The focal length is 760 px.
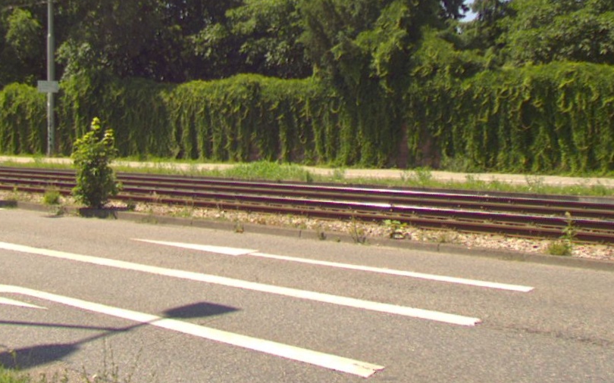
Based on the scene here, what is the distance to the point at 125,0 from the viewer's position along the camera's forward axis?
2961 centimetres

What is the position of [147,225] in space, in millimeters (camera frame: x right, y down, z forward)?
(-2562, 552, 12025)

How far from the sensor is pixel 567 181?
20.1 m

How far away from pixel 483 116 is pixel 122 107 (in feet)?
47.1

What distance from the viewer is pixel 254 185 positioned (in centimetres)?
1930

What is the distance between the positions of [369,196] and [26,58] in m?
32.1

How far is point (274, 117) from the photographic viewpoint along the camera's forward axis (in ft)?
86.1

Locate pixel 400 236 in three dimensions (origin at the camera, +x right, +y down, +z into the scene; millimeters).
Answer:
(1205, 568, 10531)

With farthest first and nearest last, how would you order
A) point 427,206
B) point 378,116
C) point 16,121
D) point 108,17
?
point 16,121
point 108,17
point 378,116
point 427,206

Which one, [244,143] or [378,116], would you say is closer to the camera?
[378,116]

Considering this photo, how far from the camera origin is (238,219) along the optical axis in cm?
1258

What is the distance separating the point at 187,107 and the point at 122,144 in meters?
3.82

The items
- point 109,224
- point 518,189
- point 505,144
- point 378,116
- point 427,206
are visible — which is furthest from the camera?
point 378,116

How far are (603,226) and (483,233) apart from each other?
76.9 inches

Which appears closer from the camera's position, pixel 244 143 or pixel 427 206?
pixel 427 206

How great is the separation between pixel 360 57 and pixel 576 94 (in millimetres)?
6253

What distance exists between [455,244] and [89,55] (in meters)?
27.2

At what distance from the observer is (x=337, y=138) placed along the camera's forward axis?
24994 millimetres

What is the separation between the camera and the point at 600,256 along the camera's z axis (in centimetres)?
965

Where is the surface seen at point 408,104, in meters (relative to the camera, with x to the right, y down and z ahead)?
(2.99, -2.58, 23.51)

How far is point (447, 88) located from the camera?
22.9 meters

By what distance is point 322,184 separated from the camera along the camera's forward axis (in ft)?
62.7
